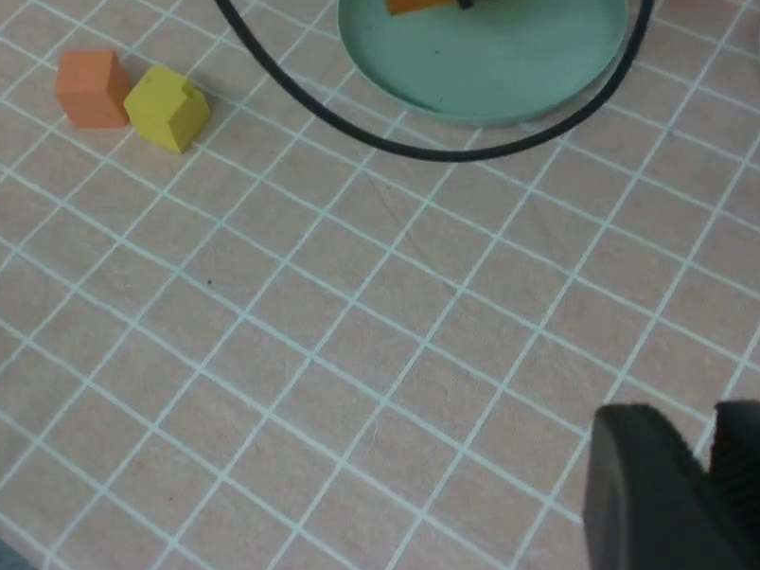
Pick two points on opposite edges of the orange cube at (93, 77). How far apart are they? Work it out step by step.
Physical size ≈ 4.9 cm
Edge pixels: (93, 50), (93, 128)
Apparent size = 128 − 50 = 78 px
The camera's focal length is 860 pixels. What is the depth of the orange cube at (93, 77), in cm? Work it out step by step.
Depth = focal length × physical size ÷ apparent size = 860 × 4.9 ÷ 78 = 54.0 cm
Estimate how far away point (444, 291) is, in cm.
48.4
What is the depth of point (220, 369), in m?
0.474
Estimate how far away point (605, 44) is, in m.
0.549
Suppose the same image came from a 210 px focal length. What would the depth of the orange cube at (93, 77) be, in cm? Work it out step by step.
Depth = focal length × physical size ÷ apparent size = 210 × 4.9 ÷ 78 = 13.2 cm
